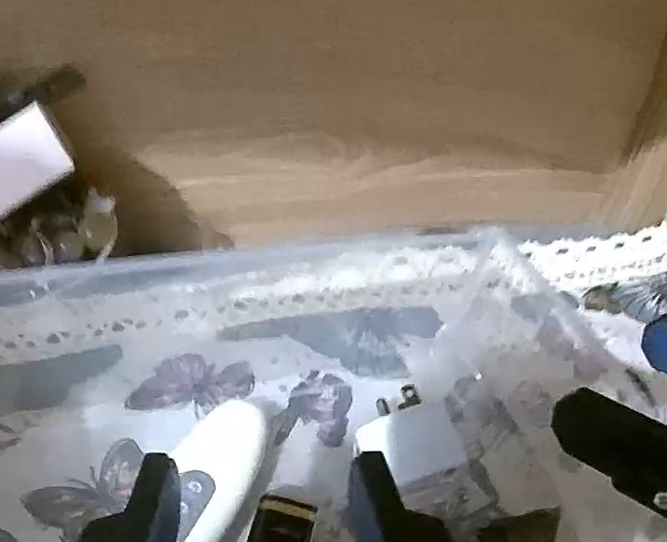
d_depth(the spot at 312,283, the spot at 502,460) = 5.9 centimetres.
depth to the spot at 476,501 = 22.5 centimetres.
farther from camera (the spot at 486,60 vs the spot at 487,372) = The spot at 486,60.
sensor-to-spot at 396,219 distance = 40.6 centimetres.
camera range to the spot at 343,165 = 36.4 centimetres.
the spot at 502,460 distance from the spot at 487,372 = 4.4 centimetres.
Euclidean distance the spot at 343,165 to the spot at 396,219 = 6.5 centimetres.
